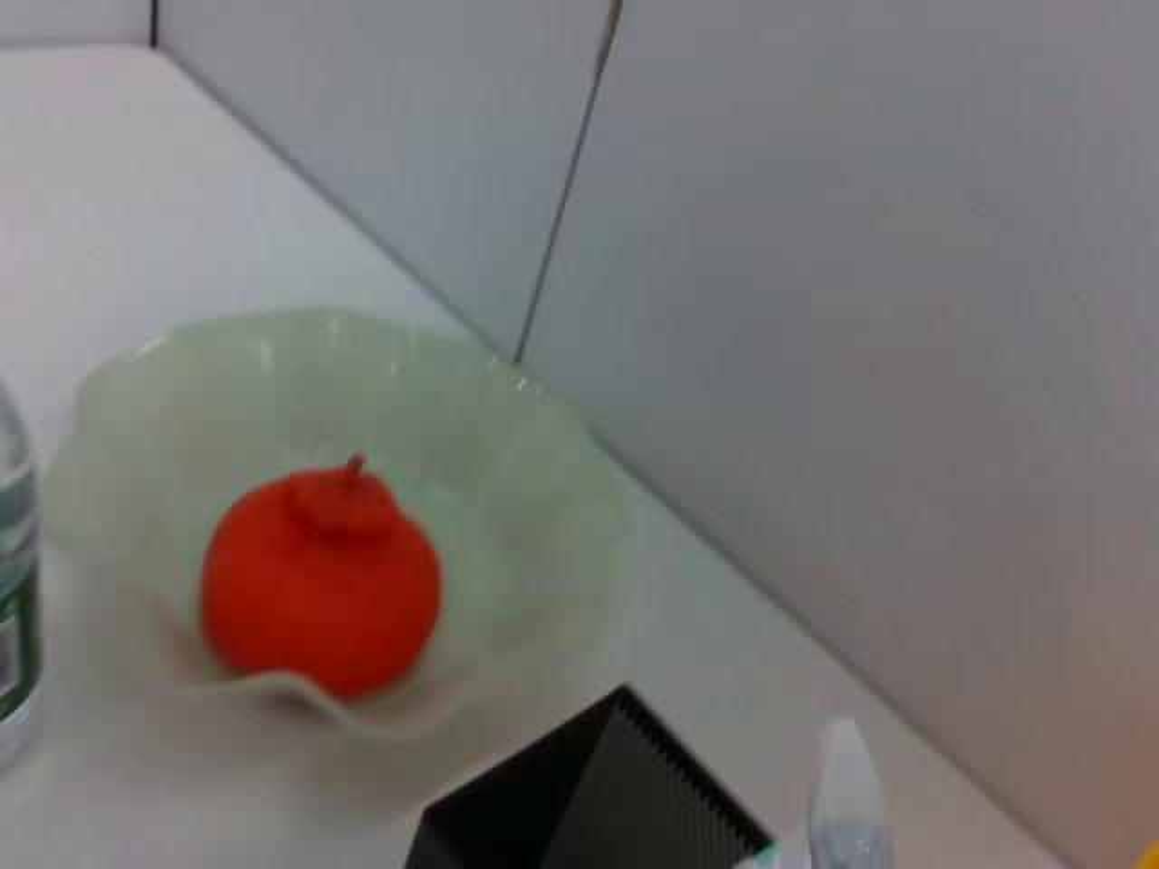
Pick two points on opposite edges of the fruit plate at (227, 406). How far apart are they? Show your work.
Physical size ≈ 20.7 cm
Opposite edges: (57, 456), (610, 579)
Apparent size = √((610 - 57)² + (579 - 456)²) = 567 px
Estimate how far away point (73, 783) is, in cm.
35.7
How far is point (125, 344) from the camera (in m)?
0.529
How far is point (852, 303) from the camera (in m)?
0.443
